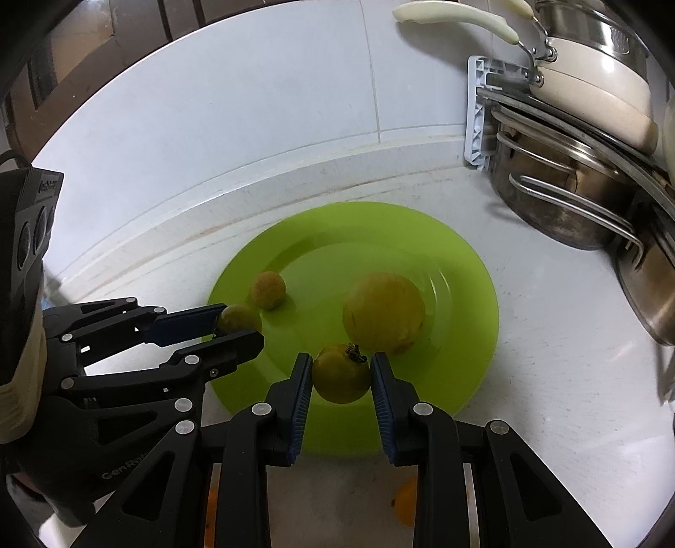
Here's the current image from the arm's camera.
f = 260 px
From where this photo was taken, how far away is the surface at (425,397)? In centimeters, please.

Approximately 13.4 centimeters

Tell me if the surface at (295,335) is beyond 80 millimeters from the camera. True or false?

True

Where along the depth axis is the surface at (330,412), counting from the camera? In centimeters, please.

Approximately 14.0 centimeters

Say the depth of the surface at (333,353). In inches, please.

Approximately 4.5 inches

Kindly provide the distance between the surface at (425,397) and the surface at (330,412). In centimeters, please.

Approximately 5.6 centimeters

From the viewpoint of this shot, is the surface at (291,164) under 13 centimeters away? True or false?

False

